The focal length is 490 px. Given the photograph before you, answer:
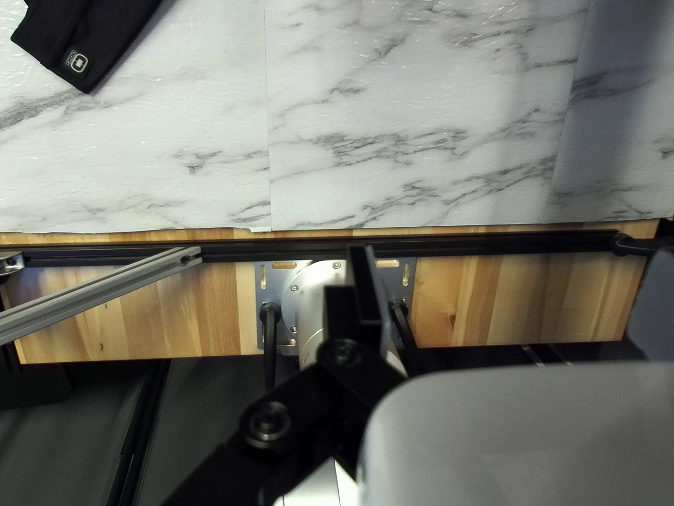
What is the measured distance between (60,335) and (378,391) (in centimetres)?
58.3

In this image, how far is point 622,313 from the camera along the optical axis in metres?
0.653

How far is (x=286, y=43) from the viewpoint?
1.513 ft

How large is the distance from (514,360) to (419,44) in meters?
0.432

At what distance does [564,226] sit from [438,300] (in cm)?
16.3

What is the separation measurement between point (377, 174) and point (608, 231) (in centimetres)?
28.2

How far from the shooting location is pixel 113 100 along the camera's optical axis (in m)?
0.460

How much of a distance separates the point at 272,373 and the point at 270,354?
22 millimetres

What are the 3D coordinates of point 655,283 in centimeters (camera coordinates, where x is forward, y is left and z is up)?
(14.8, -9.0, -0.9)

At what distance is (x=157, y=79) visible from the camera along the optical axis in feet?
1.502

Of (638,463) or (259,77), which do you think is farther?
(259,77)

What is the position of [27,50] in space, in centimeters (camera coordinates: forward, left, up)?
(42.5, 27.8, 18.2)

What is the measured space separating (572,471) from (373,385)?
1.52 inches

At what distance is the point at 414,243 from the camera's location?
1.841 ft

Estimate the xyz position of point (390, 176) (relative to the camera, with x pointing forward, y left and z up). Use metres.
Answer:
(0.529, -0.056, 0.081)

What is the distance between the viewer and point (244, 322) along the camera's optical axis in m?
0.588

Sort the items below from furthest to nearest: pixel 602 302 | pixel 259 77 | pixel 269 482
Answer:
pixel 602 302 > pixel 259 77 > pixel 269 482

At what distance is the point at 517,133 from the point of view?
52.8 centimetres

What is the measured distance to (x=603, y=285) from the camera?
631mm

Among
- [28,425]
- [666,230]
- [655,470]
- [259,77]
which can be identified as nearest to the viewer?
[655,470]

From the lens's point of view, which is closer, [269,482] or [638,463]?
[638,463]

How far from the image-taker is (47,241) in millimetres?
509

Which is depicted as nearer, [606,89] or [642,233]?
[606,89]
